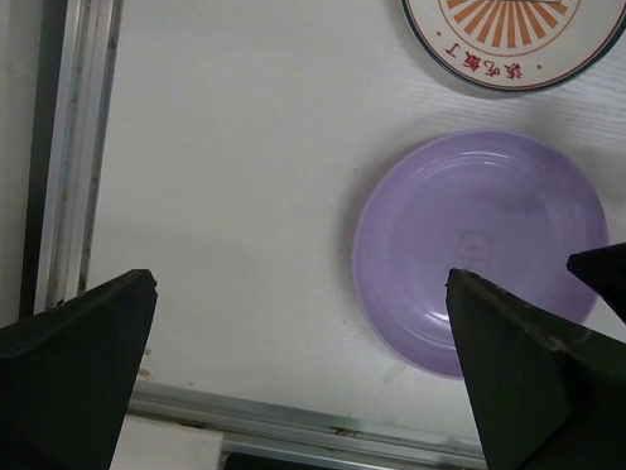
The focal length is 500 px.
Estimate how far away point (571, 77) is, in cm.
36.1
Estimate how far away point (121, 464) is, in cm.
42.6
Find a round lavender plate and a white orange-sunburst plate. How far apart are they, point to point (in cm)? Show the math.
Round lavender plate: at (487, 202), depth ~ 39.0 cm
White orange-sunburst plate: at (519, 0), depth ~ 36.4 cm
Offset in the image plane ~ 15.0 cm
Depth offset = 39.0 - 36.4 = 2.6 cm
Distance = sqrt(offset in the image plane**2 + depth offset**2) = sqrt(15.0**2 + 2.6**2) = 15.2 cm
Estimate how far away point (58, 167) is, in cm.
41.4
